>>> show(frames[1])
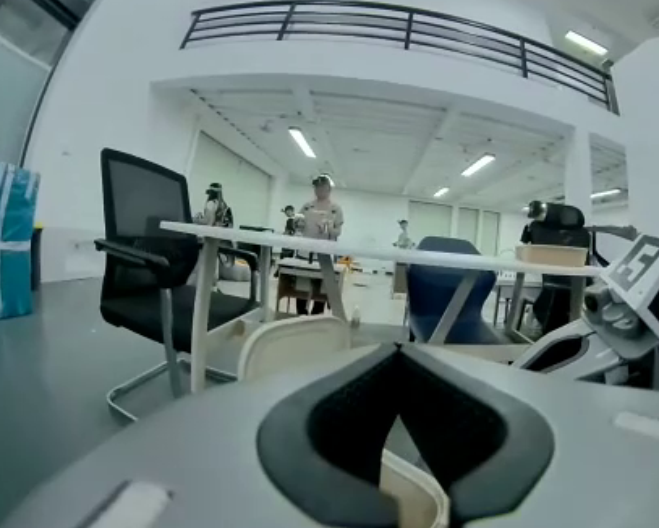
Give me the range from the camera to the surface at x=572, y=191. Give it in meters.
approx. 1.81 meters
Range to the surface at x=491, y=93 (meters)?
approx. 1.75 meters
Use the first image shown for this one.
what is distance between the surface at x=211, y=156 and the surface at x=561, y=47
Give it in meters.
approx. 7.49 meters
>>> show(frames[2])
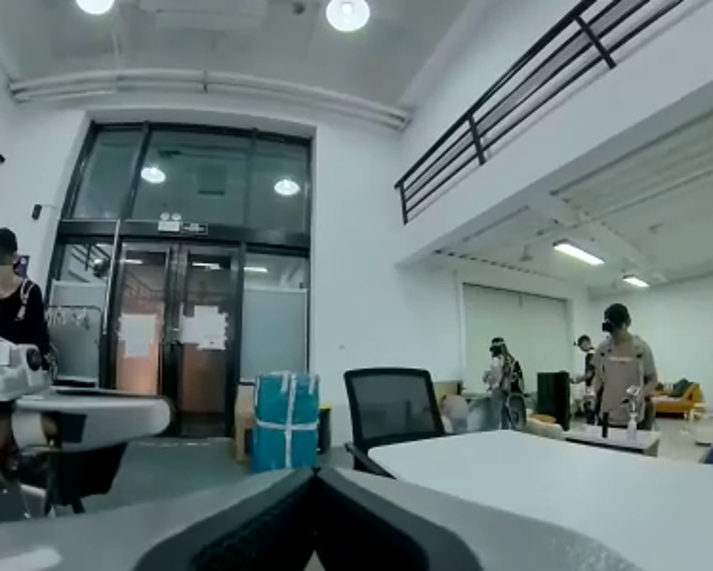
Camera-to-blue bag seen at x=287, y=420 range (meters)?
approx. 2.19 meters
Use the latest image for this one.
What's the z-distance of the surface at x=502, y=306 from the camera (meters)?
approx. 4.82 meters
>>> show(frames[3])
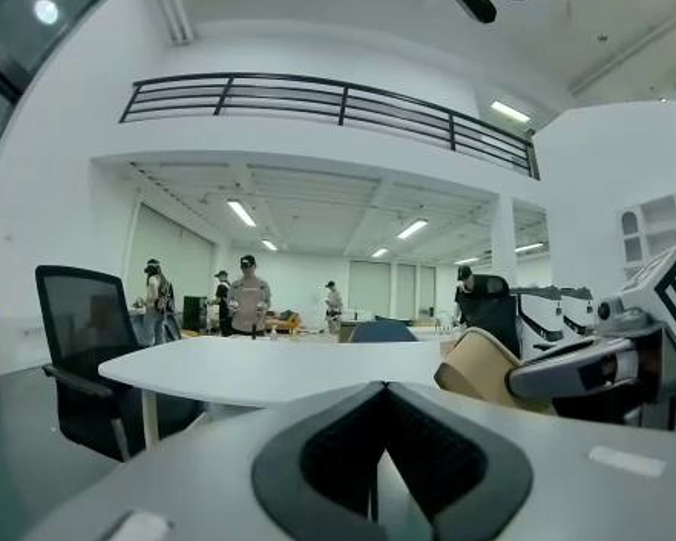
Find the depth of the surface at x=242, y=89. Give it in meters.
approx. 2.47 meters
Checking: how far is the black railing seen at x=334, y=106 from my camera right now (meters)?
approx. 2.55 meters
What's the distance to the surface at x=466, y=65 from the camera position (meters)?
approx. 2.76 meters
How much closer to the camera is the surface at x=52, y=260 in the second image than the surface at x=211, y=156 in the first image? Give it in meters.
1.55 meters
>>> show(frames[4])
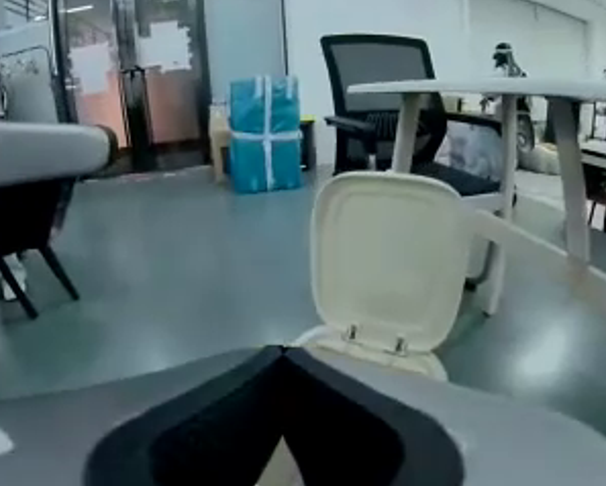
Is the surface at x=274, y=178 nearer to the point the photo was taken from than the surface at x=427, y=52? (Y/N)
N
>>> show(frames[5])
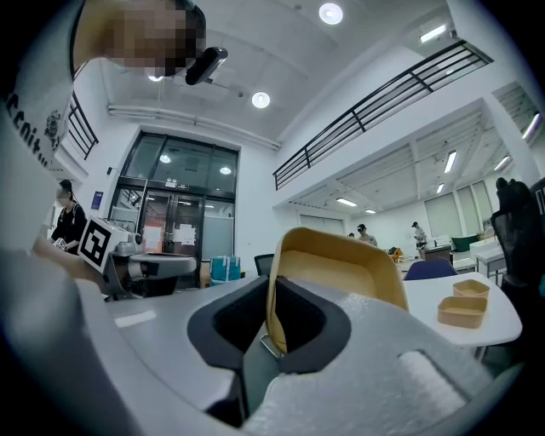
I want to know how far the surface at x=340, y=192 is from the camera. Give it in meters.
approx. 3.57 meters
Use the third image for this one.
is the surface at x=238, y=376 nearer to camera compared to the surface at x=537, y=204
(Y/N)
Y
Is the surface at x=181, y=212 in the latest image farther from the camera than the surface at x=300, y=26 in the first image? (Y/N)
Y
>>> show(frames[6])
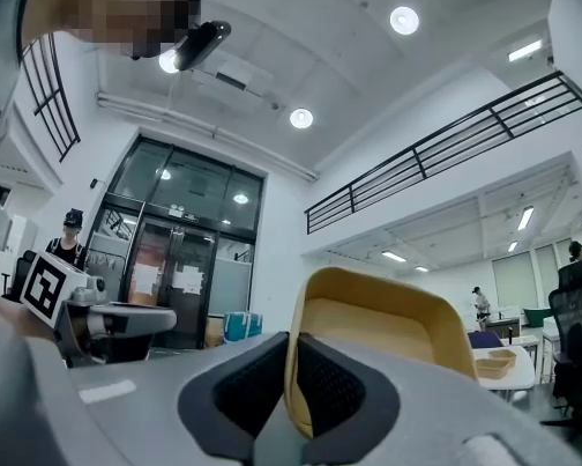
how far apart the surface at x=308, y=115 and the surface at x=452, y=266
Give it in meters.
approx. 6.53 meters
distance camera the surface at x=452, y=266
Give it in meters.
approx. 4.77 meters
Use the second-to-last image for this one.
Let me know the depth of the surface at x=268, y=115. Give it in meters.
approx. 3.73 meters
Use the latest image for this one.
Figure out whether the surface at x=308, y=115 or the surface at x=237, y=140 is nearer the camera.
the surface at x=308, y=115
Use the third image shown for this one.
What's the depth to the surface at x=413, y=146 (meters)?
approx. 2.38 meters
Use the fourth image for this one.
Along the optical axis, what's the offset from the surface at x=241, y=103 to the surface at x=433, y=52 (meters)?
approx. 1.02 meters
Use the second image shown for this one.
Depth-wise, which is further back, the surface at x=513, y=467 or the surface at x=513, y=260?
the surface at x=513, y=260
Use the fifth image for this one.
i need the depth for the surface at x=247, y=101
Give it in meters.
approx. 3.22 meters
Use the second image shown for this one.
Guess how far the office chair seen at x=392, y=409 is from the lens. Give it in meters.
approx. 1.30 meters
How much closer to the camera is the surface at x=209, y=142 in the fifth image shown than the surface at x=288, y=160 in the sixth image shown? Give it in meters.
0.83 meters
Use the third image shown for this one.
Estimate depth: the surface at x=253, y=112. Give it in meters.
approx. 2.48 meters
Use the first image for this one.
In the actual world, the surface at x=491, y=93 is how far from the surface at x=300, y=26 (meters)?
approx. 2.38 meters
